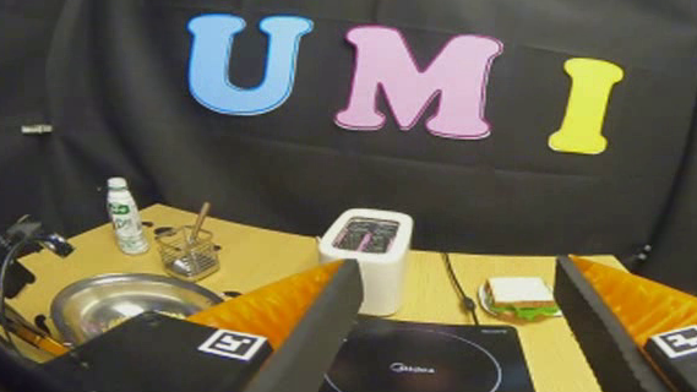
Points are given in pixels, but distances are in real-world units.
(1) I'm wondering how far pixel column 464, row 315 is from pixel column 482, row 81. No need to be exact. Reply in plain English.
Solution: Looks like 59 centimetres.
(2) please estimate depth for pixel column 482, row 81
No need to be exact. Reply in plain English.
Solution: Maybe 78 centimetres.
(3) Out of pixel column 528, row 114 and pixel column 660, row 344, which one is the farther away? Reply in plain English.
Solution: Farther: pixel column 528, row 114
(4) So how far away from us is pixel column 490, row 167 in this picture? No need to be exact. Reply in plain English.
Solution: 85 centimetres or so.
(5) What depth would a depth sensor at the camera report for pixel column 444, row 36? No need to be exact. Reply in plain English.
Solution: Pixel column 444, row 36 sits about 77 centimetres away.
